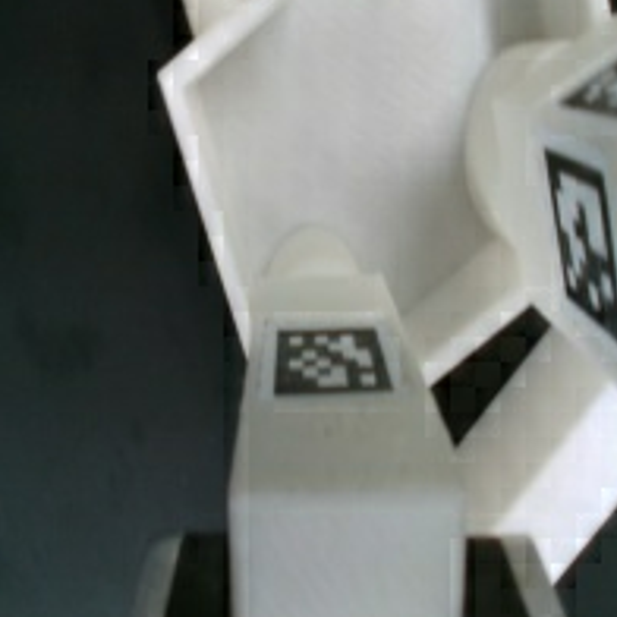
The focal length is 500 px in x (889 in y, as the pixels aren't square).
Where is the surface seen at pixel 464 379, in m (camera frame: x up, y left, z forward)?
(-0.013, -0.052, 0.166)

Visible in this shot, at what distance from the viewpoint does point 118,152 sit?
0.148 m

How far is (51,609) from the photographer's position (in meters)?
0.170

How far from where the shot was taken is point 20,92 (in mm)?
143

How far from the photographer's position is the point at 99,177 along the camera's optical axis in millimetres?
148

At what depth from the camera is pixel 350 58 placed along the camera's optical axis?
14.6cm

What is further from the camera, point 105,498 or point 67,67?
point 105,498

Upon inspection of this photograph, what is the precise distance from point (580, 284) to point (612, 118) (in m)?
0.022

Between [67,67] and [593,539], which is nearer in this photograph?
[67,67]

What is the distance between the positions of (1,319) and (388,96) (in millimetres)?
124

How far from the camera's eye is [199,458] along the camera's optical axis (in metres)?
0.164

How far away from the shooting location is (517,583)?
0.074m

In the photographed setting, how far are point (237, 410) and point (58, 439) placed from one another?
0.189 ft

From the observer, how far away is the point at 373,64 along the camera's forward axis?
0.147 m

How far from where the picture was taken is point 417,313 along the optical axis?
0.511 ft

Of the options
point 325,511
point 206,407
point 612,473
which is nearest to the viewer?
point 325,511

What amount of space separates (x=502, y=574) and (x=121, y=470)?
126 mm

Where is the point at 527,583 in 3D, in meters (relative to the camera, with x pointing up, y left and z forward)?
(-0.023, -0.032, 0.075)

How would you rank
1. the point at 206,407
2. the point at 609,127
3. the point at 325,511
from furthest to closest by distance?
the point at 206,407
the point at 609,127
the point at 325,511

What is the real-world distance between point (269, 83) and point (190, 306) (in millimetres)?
46

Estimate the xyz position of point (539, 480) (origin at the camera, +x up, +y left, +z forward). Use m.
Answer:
(-0.027, -0.064, 0.139)

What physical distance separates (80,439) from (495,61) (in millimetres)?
145
